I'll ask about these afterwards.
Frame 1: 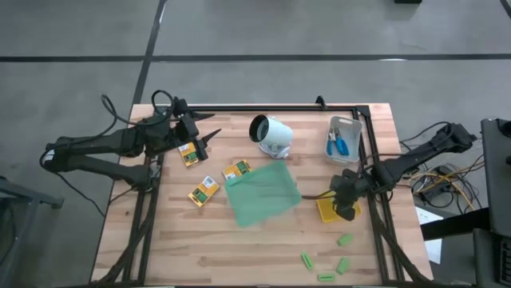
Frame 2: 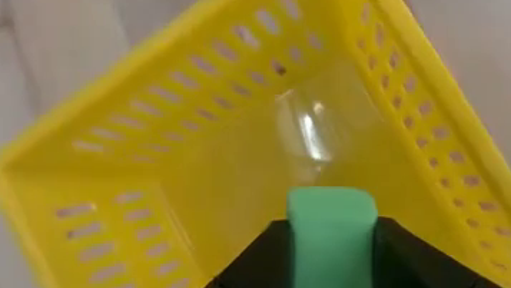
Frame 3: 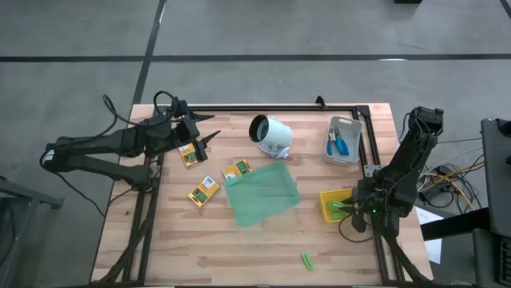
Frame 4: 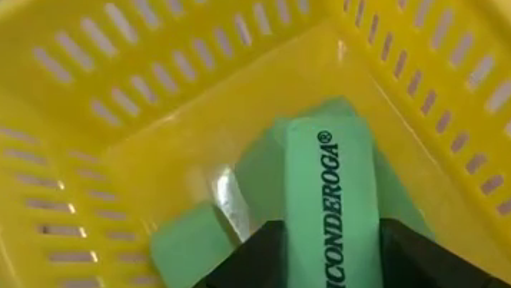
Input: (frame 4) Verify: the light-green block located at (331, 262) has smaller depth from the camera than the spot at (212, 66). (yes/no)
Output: Yes
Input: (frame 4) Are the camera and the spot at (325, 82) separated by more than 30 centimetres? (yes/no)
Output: No
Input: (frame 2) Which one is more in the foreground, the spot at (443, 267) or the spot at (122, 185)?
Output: The spot at (443, 267)
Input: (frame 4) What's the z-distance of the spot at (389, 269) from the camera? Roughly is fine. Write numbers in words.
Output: Nine centimetres
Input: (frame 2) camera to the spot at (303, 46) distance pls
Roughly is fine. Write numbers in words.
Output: Fifteen centimetres
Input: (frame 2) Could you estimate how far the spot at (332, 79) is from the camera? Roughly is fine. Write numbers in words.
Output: Sixteen centimetres
